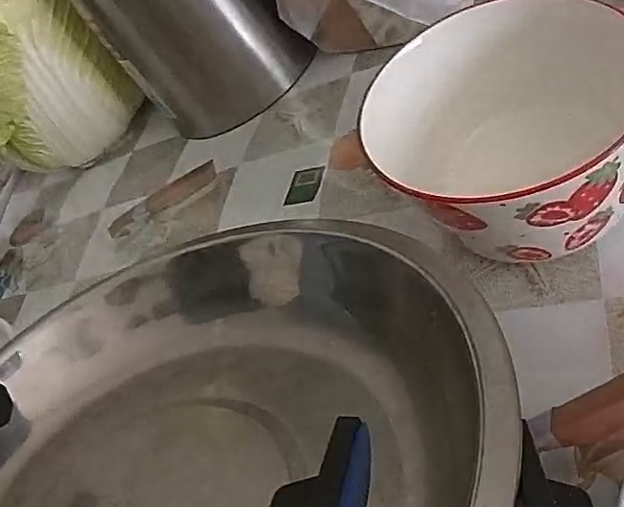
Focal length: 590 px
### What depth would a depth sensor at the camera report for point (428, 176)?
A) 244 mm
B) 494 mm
A

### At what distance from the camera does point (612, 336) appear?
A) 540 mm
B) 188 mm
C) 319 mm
B

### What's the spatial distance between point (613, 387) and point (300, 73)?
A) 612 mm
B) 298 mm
B

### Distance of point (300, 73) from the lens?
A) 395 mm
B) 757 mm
A

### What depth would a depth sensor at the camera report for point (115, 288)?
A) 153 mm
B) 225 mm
B

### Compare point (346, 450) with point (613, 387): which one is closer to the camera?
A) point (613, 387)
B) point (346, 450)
B

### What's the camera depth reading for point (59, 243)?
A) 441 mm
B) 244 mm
A

